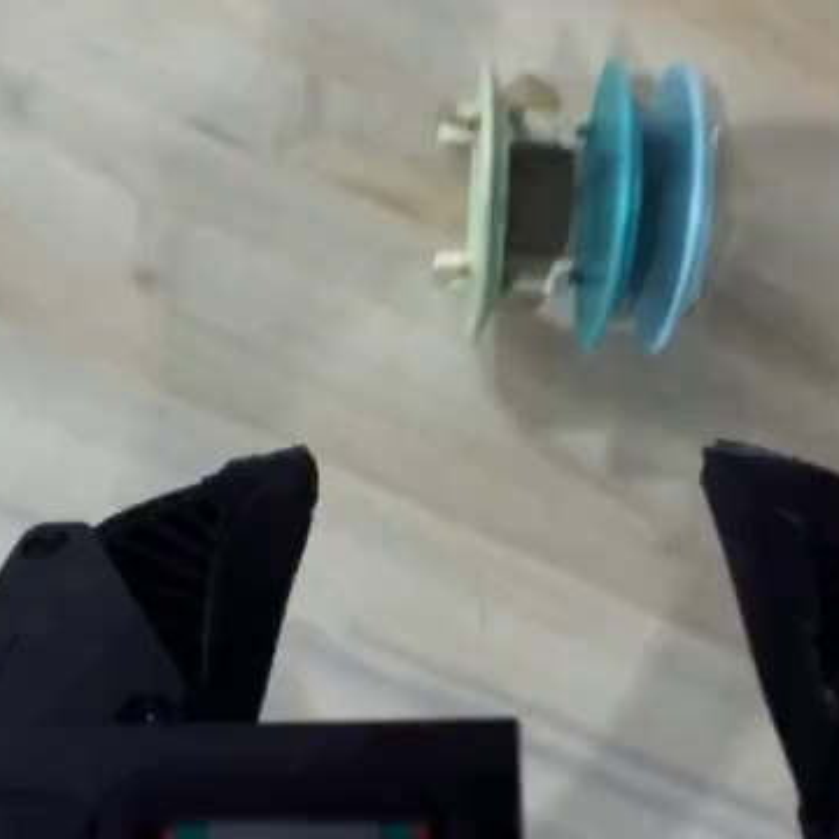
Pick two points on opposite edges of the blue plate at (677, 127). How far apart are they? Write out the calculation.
True size ~ 9.9 cm
Opposite edges: (668, 342), (684, 65)
Apparent size = sqrt((684 - 668)**2 + (342 - 65)**2) = 277 px
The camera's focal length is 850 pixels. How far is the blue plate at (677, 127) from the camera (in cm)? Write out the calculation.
Depth = focal length * true size / apparent size = 850 * 9.9 / 277 = 30.4 cm
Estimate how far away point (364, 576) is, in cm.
46.5
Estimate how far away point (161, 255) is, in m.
0.436
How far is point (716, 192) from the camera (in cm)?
39.9
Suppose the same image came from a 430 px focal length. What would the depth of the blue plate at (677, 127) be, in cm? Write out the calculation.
Depth = focal length * true size / apparent size = 430 * 9.9 / 277 = 15.4 cm
